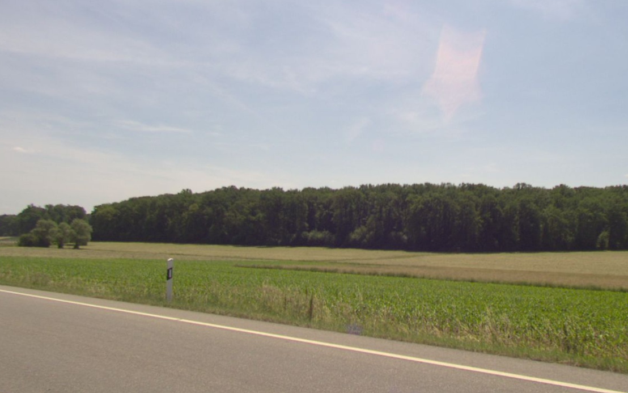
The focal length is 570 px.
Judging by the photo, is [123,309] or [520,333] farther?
[520,333]

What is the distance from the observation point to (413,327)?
15831 millimetres

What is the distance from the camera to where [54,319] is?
10994 mm

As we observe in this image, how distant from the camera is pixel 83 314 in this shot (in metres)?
11.7

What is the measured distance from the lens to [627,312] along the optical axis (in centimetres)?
2451

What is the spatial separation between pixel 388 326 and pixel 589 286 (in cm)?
4530

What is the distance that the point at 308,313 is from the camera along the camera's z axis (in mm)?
11861

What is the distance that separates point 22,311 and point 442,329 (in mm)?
11062

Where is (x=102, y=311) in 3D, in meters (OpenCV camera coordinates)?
(-4.51, 2.38, 12.50)

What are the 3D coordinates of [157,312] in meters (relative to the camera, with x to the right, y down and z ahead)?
(-3.12, 2.27, 11.65)

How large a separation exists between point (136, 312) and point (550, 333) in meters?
10.3

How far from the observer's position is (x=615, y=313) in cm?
2351

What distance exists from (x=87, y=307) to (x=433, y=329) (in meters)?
9.84

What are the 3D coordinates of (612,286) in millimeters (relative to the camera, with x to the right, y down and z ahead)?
(29767, 8553, 53480)

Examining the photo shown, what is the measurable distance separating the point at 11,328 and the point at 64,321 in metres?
0.97

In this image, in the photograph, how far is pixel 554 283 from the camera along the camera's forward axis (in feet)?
192

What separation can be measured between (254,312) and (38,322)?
4394 millimetres

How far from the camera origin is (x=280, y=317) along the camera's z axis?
40.3 ft

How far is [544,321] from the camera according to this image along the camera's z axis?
715 inches
